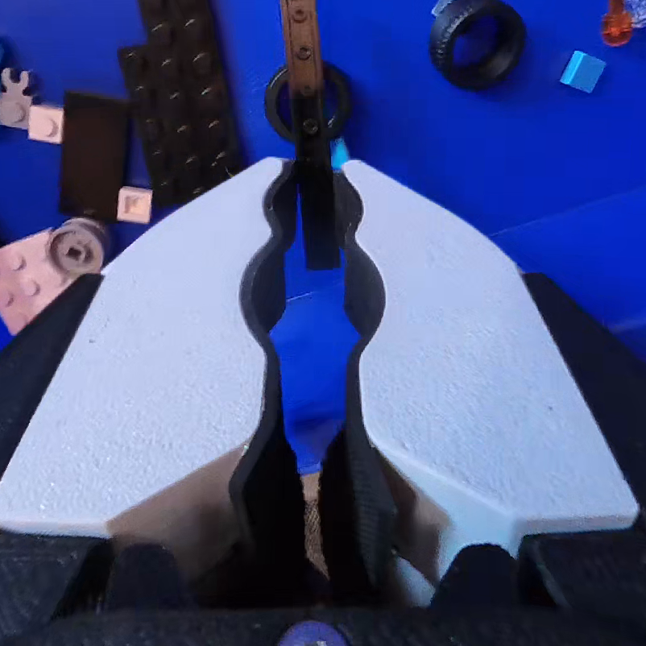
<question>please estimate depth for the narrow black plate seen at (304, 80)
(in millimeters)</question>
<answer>121mm.</answer>
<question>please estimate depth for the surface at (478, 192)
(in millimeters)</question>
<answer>163mm.</answer>
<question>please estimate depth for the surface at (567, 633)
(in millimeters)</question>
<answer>56mm.</answer>
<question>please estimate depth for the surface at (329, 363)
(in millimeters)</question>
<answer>156mm.</answer>
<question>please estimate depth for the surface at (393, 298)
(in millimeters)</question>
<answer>91mm.</answer>
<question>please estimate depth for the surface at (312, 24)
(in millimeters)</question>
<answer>113mm.</answer>
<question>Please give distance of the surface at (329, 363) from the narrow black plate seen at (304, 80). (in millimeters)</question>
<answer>66mm.</answer>
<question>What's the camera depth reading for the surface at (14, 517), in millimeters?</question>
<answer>68mm.</answer>
